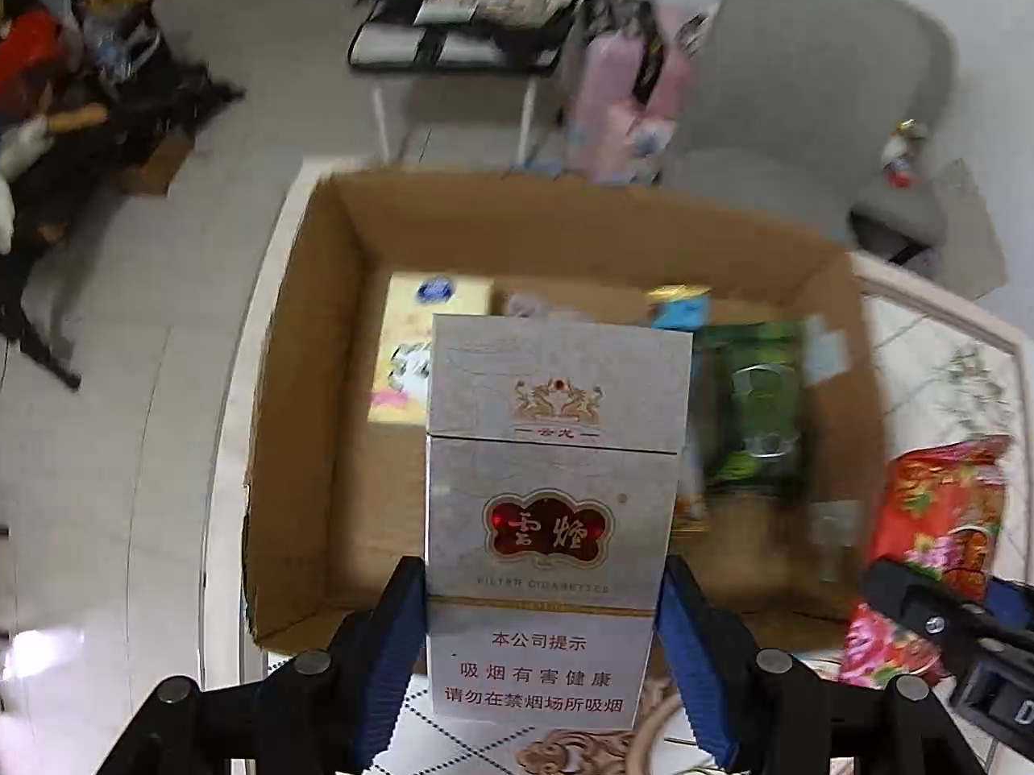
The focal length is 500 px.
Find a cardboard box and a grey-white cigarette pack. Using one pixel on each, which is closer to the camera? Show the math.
Cardboard box: pixel (310, 404), depth ≈ 25.8 cm
Grey-white cigarette pack: pixel (552, 500), depth ≈ 9.6 cm
Compare the depths: 9.6 < 25.8
Answer: grey-white cigarette pack
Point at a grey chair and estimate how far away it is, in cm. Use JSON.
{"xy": [810, 89], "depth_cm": 56.7}
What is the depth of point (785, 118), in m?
0.635
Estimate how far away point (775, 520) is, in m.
0.326
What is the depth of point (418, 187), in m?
0.249
